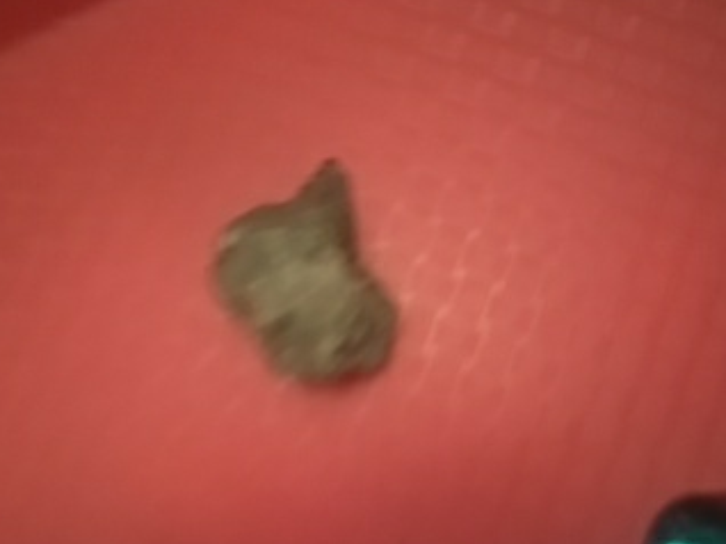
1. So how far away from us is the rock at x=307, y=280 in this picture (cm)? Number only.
12.8
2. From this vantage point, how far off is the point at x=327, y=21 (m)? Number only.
0.165
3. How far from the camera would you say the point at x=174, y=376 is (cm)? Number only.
15.4
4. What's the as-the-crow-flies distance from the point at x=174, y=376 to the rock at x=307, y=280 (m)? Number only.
0.044
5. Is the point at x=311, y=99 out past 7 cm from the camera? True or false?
true
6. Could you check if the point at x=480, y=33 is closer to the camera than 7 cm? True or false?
false
